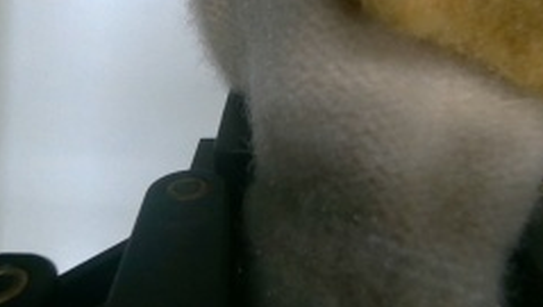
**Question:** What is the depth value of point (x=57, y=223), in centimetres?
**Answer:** Somewhere near 24.3 cm.

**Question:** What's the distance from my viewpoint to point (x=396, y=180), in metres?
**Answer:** It's roughly 0.059 m from the lens.

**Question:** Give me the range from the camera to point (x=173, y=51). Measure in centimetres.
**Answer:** Around 24.6 cm.

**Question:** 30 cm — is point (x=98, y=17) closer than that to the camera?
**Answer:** yep

